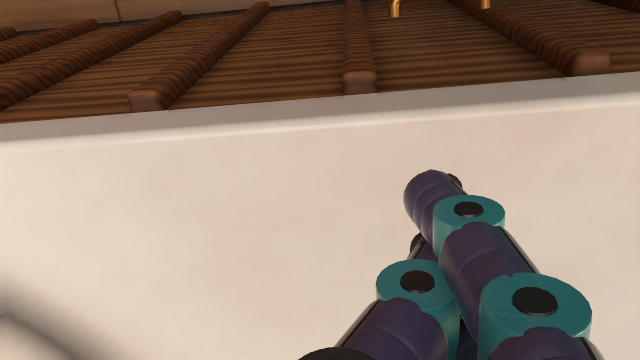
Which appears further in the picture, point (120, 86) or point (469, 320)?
point (120, 86)

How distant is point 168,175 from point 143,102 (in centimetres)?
10.6

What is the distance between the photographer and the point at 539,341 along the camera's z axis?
64 mm

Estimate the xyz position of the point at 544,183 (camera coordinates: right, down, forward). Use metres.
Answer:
(0.159, 0.002, 0.356)

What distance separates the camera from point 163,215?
383mm

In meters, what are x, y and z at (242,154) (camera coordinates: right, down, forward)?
(-0.055, -0.018, 0.358)

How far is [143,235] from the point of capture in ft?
1.286

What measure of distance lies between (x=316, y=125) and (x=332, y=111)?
18 mm

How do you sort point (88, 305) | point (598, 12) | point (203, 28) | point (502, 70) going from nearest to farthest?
point (88, 305) → point (502, 70) → point (598, 12) → point (203, 28)

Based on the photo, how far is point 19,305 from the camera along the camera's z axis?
429mm

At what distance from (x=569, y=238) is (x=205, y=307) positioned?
0.293 m

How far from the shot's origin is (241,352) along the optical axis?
0.440 metres

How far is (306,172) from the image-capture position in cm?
36.2

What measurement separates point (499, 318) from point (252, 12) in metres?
0.902

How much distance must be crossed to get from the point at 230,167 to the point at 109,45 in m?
0.499

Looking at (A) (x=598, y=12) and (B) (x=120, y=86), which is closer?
(B) (x=120, y=86)

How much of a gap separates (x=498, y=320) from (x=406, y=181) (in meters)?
0.295

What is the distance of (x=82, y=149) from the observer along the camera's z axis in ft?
1.189

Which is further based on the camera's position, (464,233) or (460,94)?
(460,94)

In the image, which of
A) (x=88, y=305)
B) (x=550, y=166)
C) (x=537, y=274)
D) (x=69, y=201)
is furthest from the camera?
(x=88, y=305)

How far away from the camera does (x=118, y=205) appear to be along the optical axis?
15.02 inches

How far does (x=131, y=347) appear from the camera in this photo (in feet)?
1.457

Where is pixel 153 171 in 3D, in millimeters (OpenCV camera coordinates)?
(-122, -6, 367)
